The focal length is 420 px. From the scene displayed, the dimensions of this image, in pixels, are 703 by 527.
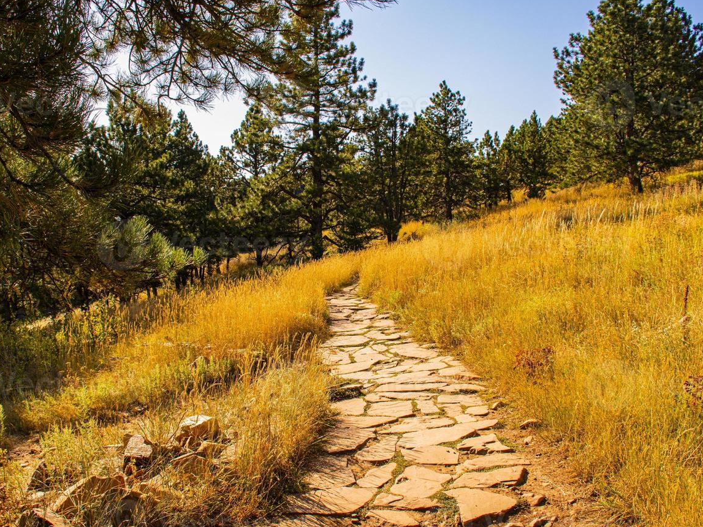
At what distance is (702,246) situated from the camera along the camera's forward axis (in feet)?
15.5

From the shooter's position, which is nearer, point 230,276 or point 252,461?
point 252,461

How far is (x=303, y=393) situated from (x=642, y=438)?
2008mm

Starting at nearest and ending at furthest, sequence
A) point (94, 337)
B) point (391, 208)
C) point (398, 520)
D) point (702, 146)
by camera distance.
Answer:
point (398, 520), point (94, 337), point (702, 146), point (391, 208)

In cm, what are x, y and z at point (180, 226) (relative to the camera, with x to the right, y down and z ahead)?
(-649, -140, 1565)

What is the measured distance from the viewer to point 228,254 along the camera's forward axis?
62.3ft

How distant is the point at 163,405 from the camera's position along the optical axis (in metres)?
3.73

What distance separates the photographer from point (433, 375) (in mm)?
4275

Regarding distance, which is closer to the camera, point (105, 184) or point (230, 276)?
point (105, 184)

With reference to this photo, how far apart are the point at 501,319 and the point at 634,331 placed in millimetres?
1372

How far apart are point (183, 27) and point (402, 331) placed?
4512 millimetres

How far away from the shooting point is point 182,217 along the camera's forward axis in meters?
15.8

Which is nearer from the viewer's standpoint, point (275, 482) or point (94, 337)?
point (275, 482)

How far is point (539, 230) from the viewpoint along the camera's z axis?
24.9 ft

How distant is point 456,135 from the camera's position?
68.1ft

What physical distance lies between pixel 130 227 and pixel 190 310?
2482 mm

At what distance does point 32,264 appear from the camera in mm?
3327

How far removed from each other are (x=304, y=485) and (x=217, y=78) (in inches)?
131

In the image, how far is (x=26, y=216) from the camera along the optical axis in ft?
8.90

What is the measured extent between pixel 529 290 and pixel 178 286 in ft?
51.9

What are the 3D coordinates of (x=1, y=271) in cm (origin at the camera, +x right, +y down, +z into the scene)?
(-271, 6, 311)

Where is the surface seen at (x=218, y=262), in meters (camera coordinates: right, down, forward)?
(-8.01, -0.06, 24.91)

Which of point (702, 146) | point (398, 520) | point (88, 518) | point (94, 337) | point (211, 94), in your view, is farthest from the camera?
point (702, 146)
